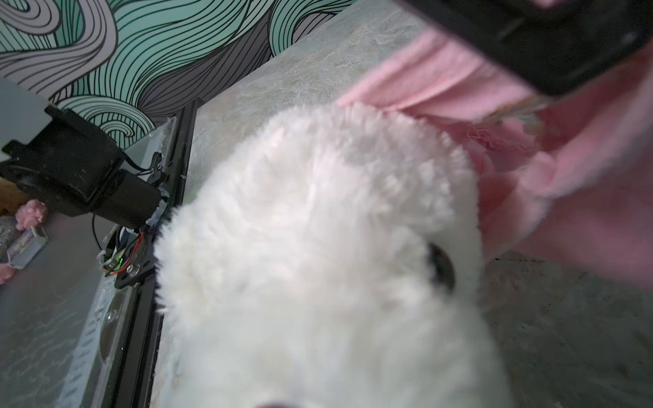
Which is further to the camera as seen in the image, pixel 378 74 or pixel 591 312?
pixel 591 312

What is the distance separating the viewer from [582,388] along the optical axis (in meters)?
0.113

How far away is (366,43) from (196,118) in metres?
0.368

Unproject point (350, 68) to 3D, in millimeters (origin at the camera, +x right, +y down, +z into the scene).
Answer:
(22, -185, 343)

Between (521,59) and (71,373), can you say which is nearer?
(521,59)

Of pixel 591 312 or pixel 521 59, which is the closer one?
pixel 521 59

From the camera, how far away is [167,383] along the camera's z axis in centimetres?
20.5

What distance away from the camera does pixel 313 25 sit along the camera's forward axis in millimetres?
510

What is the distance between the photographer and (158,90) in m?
0.509

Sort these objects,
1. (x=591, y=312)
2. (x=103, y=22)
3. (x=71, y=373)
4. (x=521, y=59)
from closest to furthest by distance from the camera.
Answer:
(x=521, y=59) → (x=591, y=312) → (x=71, y=373) → (x=103, y=22)

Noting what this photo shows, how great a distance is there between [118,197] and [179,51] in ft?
1.140

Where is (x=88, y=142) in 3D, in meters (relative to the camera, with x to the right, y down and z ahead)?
(-0.270, -0.059, 0.250)

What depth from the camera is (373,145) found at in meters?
0.062

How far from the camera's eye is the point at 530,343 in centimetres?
12.7

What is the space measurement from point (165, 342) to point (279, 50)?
1.778 ft

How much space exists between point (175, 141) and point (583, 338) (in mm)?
595

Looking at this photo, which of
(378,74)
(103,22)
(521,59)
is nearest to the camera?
(521,59)

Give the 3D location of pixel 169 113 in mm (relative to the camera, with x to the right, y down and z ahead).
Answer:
(-395, -194, 544)

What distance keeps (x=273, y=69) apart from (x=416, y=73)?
1.531 feet

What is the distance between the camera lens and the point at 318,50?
0.417 m

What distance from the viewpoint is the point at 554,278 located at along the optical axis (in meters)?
0.137

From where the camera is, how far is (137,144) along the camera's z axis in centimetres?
53.0
